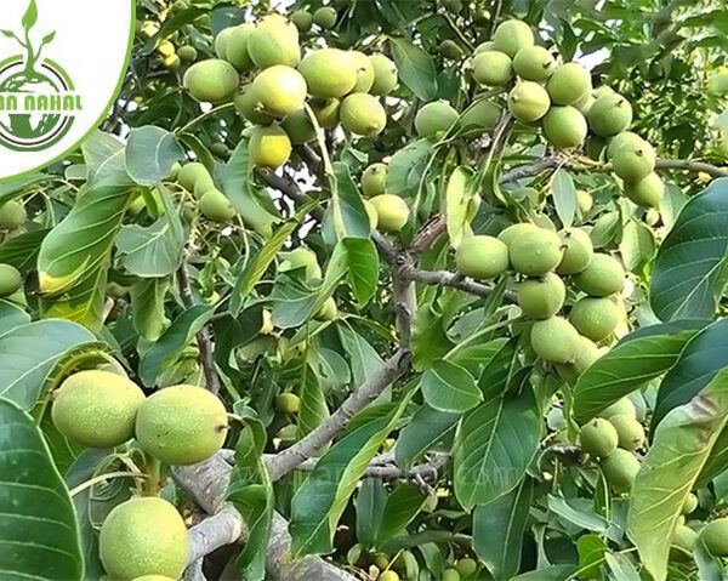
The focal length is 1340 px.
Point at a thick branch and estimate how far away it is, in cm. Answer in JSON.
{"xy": [340, 416], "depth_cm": 95.8}
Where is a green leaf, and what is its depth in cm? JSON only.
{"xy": [336, 482], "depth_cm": 85.7}
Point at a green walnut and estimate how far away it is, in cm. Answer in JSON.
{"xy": [181, 425], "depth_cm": 69.7}
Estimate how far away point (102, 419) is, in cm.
69.2
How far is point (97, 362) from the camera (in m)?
0.73
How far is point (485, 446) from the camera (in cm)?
89.9
